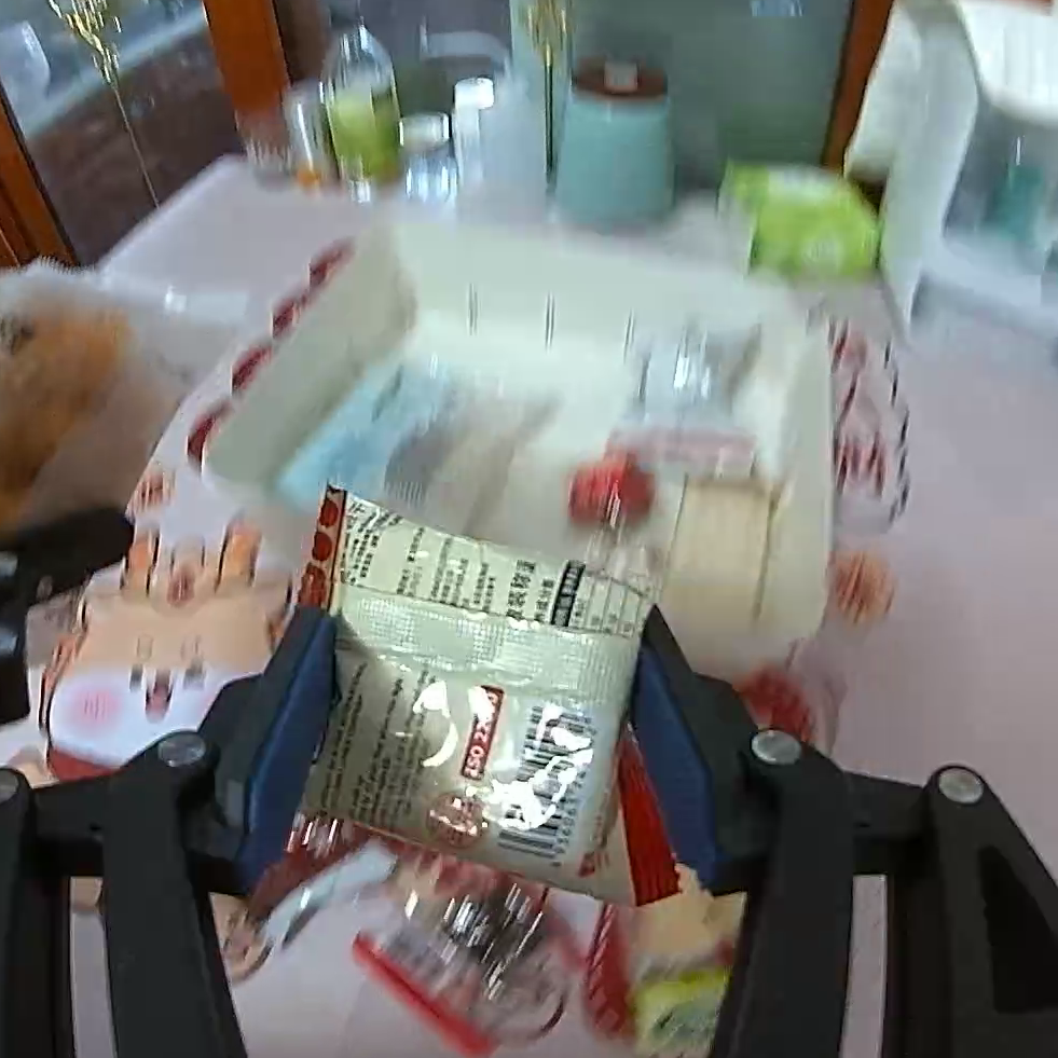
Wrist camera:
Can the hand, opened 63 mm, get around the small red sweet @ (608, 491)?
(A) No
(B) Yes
(B) Yes
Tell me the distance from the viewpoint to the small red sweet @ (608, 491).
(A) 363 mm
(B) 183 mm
(A) 363 mm
